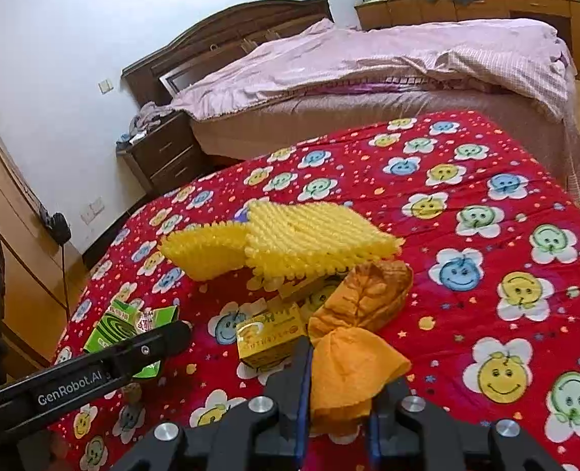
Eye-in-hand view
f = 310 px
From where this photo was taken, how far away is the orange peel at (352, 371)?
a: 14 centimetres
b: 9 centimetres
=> b
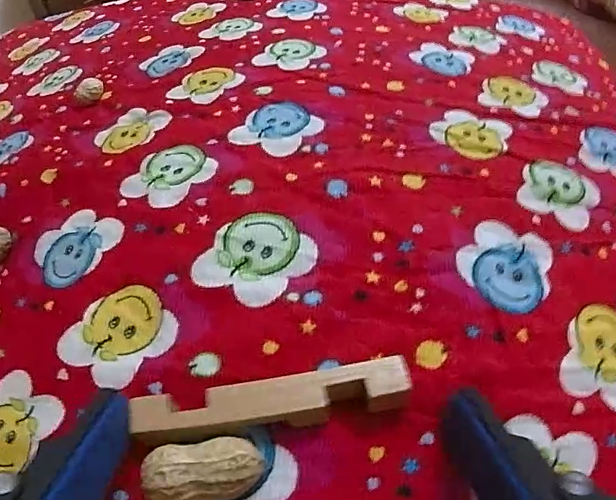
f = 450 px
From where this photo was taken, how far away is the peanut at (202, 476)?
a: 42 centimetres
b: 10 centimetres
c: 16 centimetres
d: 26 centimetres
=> b
